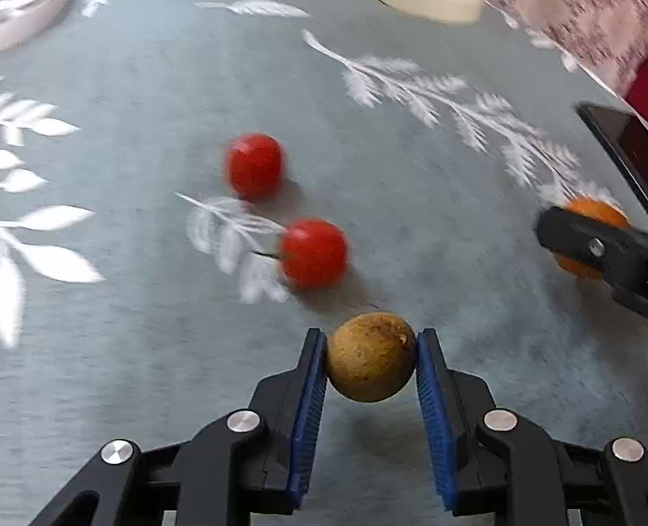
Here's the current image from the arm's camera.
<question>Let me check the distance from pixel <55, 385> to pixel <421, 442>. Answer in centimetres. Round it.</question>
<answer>approx. 13 centimeters</answer>
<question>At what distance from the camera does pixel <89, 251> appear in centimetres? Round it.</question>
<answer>approx. 17 centimeters</answer>
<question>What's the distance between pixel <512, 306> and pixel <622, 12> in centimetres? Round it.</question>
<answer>approx. 93 centimeters</answer>
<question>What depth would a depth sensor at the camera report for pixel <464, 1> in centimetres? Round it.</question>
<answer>approx. 36 centimeters</answer>
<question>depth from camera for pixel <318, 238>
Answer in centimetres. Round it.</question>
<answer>approx. 16 centimeters</answer>
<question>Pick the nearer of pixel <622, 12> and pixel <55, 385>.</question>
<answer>pixel <55, 385></answer>
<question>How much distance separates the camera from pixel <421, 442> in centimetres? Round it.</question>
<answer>approx. 13 centimeters</answer>
